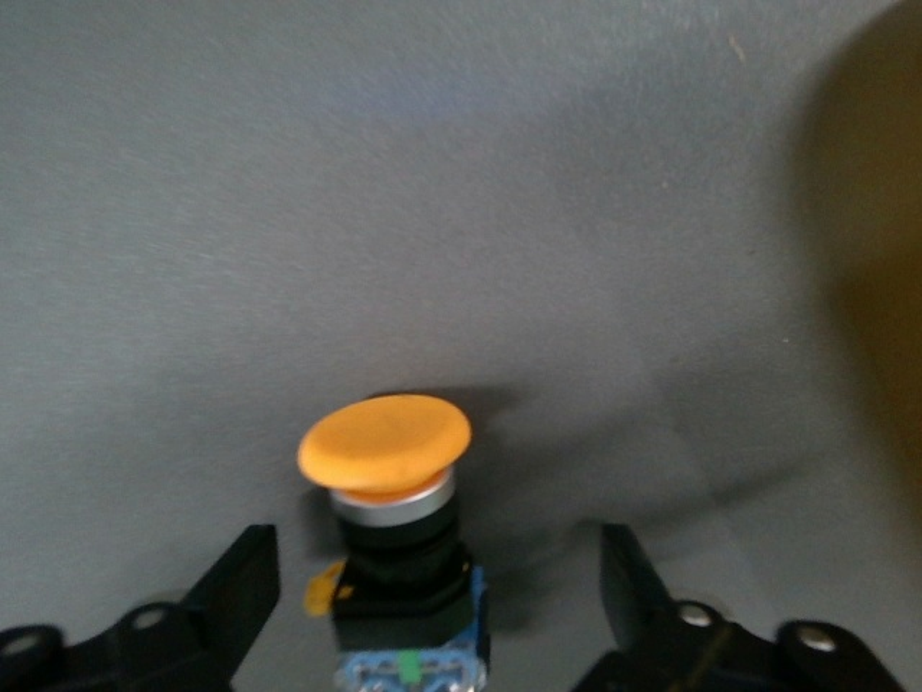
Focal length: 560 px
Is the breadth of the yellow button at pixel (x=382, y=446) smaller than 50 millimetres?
Yes.
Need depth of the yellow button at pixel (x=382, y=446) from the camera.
121 millimetres.
